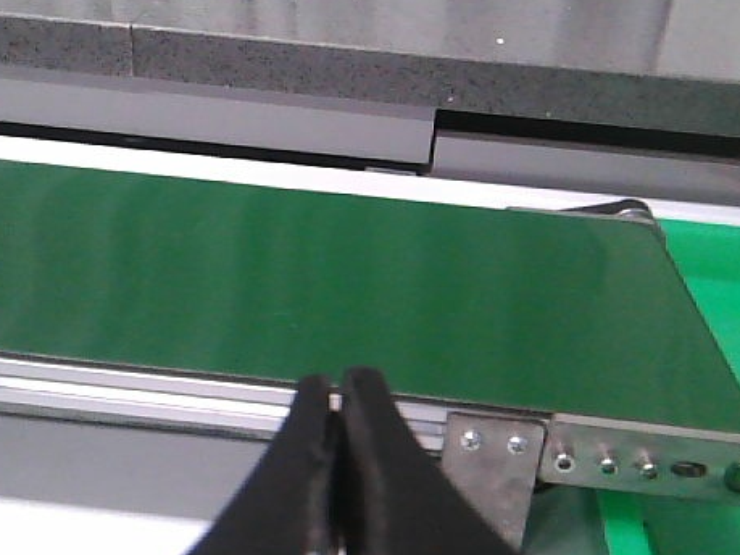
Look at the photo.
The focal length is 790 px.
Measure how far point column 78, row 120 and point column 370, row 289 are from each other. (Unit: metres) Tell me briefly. I'd say 0.359 m.
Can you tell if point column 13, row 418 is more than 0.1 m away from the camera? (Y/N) Y
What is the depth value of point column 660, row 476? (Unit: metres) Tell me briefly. It's roughly 0.284 m from the lens.
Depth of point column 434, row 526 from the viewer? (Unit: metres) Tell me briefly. 0.077 m or so.
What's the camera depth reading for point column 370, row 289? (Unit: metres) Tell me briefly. Estimated at 0.337 m.
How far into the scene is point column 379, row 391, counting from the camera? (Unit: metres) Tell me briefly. Depth: 0.107 m.
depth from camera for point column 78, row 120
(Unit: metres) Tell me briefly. About 0.590 m.
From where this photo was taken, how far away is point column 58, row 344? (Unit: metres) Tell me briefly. The camera is 0.288 m from point column 58, row 344.
